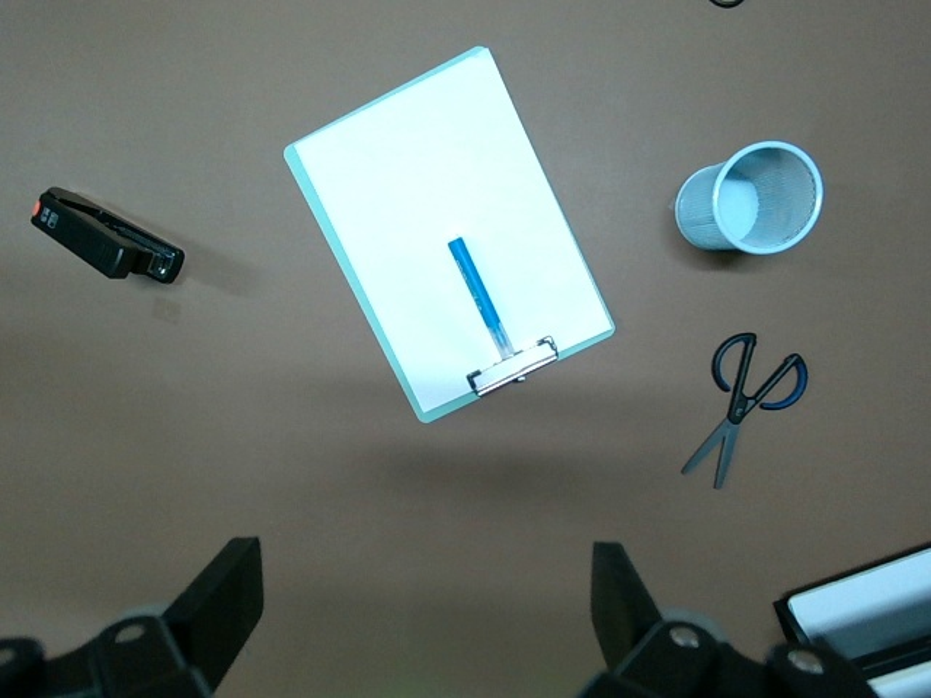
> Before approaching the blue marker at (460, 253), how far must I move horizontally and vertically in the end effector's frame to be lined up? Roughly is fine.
0.01 m right, then 0.11 m up
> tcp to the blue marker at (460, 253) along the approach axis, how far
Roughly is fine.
0.40 m
